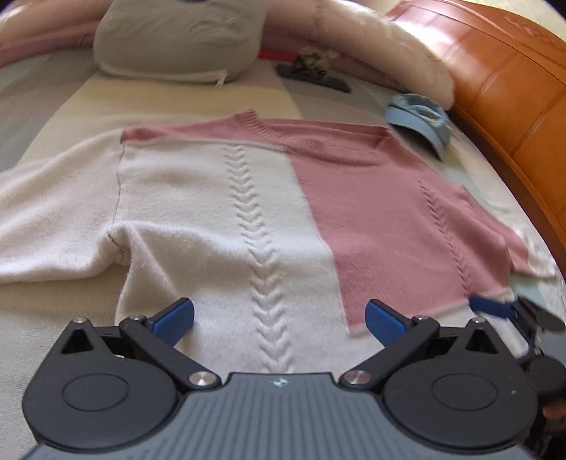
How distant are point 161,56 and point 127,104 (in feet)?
0.369

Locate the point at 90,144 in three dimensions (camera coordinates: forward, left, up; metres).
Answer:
(0.193, 0.182, 0.091)

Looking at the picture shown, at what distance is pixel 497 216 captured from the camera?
1.298 ft

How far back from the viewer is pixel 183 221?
18.1 cm

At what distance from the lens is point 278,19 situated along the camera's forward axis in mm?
437

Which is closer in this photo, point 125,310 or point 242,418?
point 242,418

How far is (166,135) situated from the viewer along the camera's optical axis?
23.1cm

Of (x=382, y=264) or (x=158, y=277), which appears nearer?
(x=158, y=277)

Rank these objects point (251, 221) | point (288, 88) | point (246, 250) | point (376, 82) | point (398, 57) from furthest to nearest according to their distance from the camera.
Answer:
point (376, 82) → point (398, 57) → point (288, 88) → point (251, 221) → point (246, 250)

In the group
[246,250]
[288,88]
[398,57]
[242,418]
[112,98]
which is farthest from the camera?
[398,57]

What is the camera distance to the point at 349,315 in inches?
6.76

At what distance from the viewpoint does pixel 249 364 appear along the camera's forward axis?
0.444 feet

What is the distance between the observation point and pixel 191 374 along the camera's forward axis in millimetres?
63

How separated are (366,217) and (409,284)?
0.076 m

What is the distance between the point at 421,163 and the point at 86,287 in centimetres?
43.3

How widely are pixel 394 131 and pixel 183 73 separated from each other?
37.8 cm

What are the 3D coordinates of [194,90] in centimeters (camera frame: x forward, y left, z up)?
(31.9, 12.2, 21.2)

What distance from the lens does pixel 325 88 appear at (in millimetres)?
464

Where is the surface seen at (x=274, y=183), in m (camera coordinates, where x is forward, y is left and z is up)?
(0.236, 0.005, 0.050)

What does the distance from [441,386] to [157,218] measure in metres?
0.187

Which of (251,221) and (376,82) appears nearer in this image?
(251,221)

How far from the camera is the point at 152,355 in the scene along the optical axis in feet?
0.227

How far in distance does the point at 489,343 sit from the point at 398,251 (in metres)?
0.163
